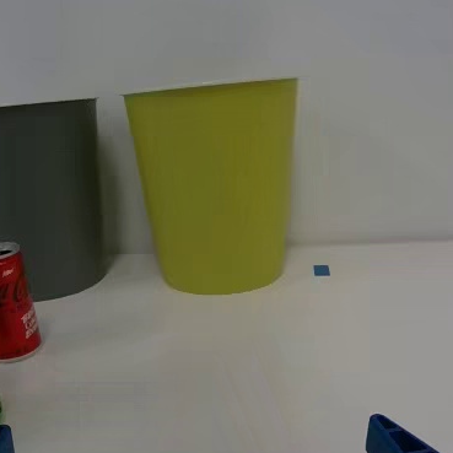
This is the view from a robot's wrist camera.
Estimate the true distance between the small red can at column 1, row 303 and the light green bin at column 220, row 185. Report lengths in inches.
9.7 in.

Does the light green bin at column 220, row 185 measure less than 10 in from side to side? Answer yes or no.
Yes.

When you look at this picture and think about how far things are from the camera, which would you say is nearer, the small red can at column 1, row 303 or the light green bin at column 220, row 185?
The small red can.

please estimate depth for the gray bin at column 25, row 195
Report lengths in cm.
53.8 cm.

